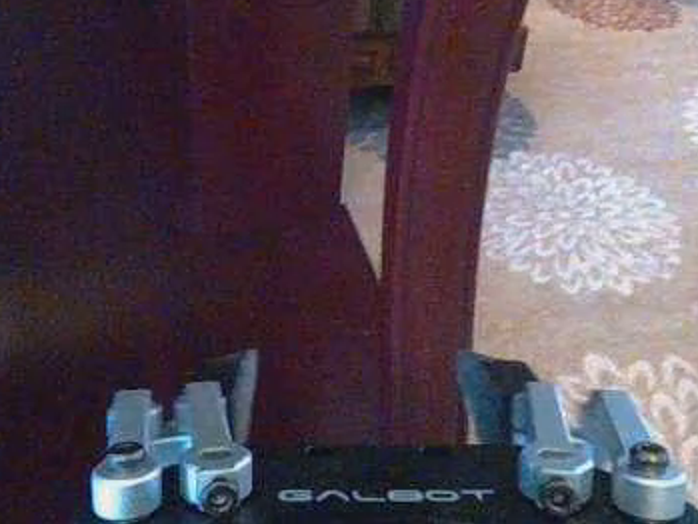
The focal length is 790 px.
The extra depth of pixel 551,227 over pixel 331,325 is 27.3 cm.
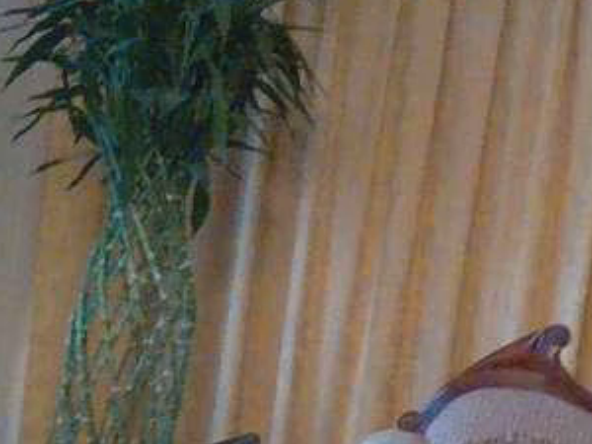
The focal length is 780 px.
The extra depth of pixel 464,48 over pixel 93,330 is 32.3 cm.
